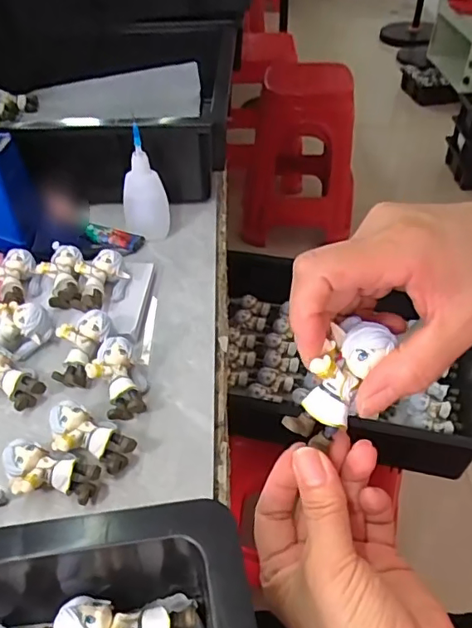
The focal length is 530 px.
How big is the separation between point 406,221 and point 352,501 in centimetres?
13.4

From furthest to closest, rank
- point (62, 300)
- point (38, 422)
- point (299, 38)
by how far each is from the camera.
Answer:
point (299, 38)
point (62, 300)
point (38, 422)

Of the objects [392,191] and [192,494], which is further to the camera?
[392,191]

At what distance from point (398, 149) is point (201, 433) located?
5.353 feet

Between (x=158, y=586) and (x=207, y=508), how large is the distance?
0.06 metres

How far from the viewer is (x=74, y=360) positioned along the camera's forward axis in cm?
39.0

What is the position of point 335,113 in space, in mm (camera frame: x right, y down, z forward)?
(233, -470, 1371)

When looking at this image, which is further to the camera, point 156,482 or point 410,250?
point 156,482

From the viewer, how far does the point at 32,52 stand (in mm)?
763

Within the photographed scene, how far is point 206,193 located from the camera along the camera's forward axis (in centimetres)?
59.3

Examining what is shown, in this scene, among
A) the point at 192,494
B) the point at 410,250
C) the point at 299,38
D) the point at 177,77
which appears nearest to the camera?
the point at 410,250

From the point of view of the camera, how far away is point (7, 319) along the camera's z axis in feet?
1.35

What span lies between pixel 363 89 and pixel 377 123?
0.383ft

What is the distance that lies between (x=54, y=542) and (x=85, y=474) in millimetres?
119

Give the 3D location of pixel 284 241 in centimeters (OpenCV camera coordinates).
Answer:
(13.7, -20.4, 161.8)

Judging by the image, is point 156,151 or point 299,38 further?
point 299,38

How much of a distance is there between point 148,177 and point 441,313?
0.35 m

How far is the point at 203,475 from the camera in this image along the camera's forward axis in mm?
336

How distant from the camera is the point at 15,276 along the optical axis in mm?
452

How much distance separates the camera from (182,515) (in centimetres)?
21.6

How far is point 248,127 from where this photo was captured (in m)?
1.79

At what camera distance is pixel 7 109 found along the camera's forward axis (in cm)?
73.6

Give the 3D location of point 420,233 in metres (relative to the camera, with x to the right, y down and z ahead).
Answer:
(0.075, -0.032, 0.231)
